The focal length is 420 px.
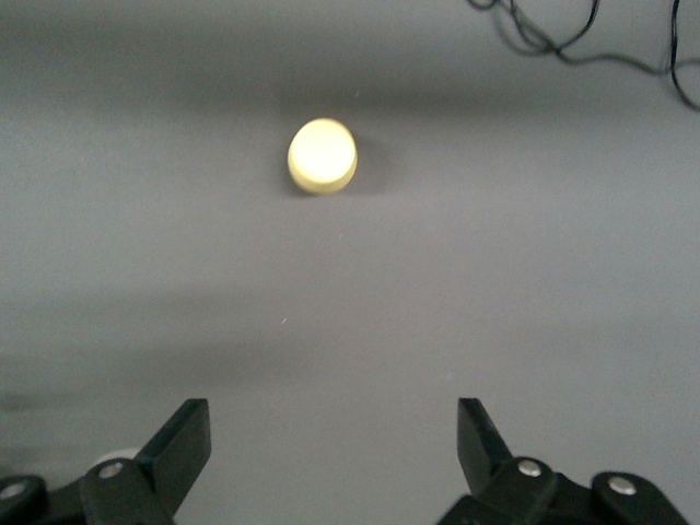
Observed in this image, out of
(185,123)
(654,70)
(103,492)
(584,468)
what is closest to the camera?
(103,492)

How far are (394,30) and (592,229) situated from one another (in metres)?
0.331

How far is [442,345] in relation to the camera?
0.523 meters

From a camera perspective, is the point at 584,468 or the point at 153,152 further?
the point at 584,468

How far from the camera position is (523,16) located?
46.5 cm

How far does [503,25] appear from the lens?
1.527ft

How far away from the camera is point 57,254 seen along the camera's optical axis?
18.35 inches

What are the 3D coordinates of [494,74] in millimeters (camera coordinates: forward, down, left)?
(474, -213, -160)

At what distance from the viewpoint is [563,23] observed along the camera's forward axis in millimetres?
470

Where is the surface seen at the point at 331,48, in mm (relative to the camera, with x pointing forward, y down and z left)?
(455, -233, 23)

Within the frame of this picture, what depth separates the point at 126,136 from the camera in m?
0.452

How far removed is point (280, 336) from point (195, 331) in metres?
0.099

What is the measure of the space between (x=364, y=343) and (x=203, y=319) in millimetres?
192

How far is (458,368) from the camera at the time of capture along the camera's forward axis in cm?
53.0

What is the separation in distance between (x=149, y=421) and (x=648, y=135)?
690mm

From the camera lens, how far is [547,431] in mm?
557

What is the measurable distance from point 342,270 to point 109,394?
1.027 ft

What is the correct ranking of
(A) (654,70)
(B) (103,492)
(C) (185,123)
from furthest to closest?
(A) (654,70) > (C) (185,123) > (B) (103,492)

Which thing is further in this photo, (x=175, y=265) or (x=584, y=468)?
(x=584, y=468)

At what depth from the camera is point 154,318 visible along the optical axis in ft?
1.599

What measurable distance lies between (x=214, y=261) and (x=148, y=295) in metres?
0.086

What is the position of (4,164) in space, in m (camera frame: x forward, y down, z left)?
(0.446, -0.106, 0.370)
